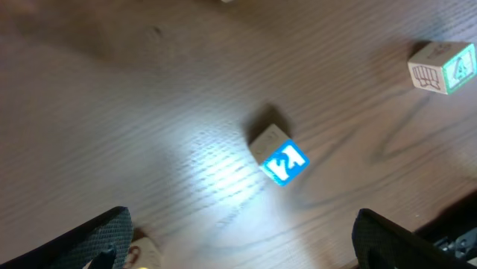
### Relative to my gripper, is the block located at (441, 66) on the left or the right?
right

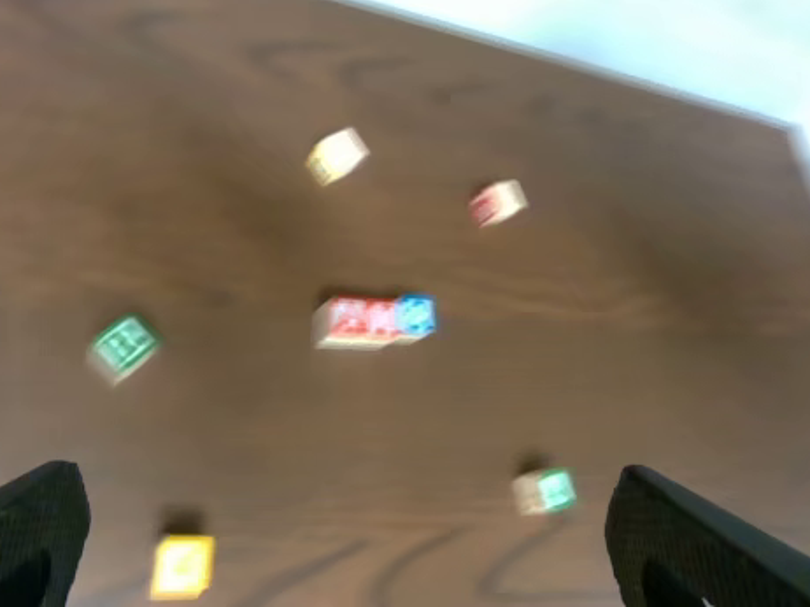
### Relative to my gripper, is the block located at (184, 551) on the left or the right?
left

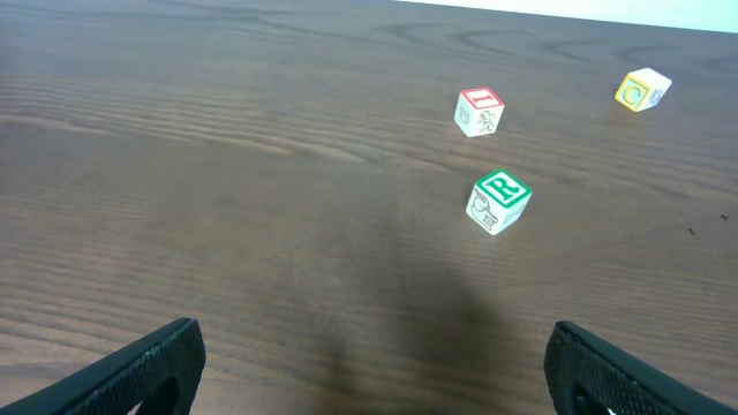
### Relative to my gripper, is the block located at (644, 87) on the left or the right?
right

